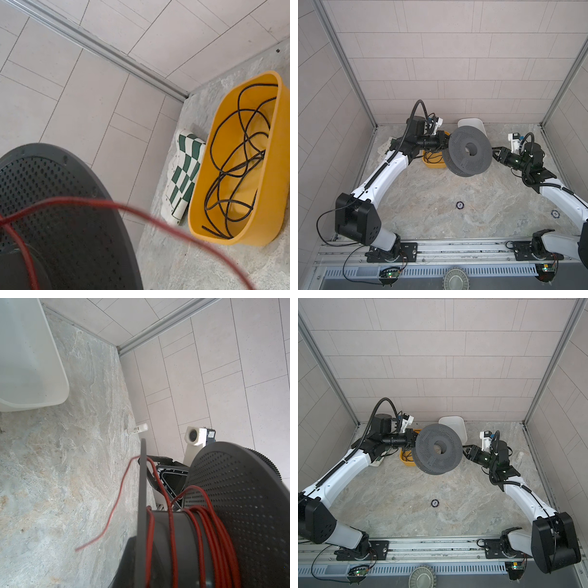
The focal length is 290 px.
Operator: Next, the distance between point (169, 209) and point (241, 86). (in cm) Format: JSON
Robot: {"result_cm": 32.3}
Operator: Could you figure out which of point (226, 70) and point (47, 263) is farther away? Format: JSON
Robot: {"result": "point (226, 70)"}
Operator: Compared with point (169, 209), is point (241, 86) farther from the camera? Format: JSON
Robot: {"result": false}
Operator: Quick one: point (175, 107) nearer the lens than point (136, 6)? Format: JSON
Robot: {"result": false}
